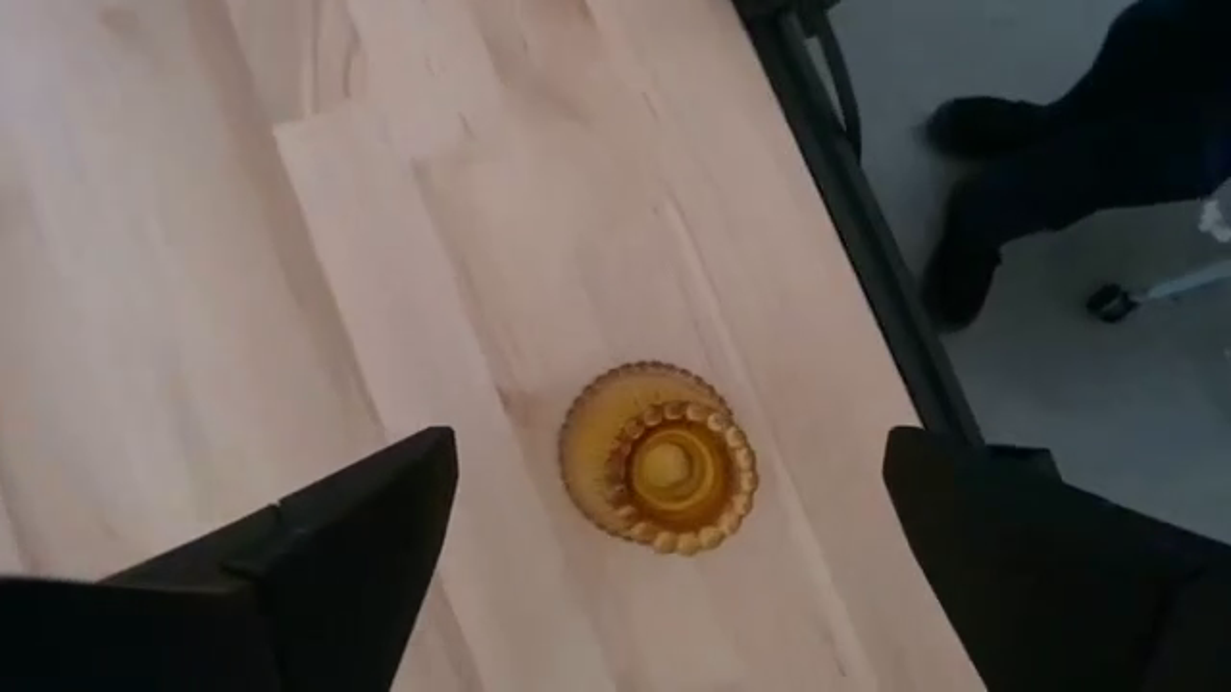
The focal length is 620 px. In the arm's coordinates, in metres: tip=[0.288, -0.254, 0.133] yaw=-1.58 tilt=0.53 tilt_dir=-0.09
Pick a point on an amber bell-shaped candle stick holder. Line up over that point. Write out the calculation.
Amber bell-shaped candle stick holder: pixel (656, 458)
Where the gripper would land: (651, 462)
Gap right in the picture ≈ 0.001 m
Gap up in the picture ≈ 0.002 m
Picture right, in the arm's axes = (cos(yaw), sin(yaw)) = (cos(-1.58), sin(-1.58)) = (-0.009, -1.000)
Picture up, in the arm's axes = (-sin(yaw), cos(yaw)) = (1.000, -0.009)
Move = gap right × picture right + gap up × picture up = 0.001 × (-0.009, -1.000) + 0.002 × (1.000, -0.009) = (0.002, -0.001) m
New position = tip + move = (0.288, -0.254) + (0.002, -0.001) = (0.290, -0.255) m
Distance to move = √(0.002² + (-0.001)²) = 0.002 m
Lined up before the move (within 0.02 m)? 0.002 < 0.02, so yes
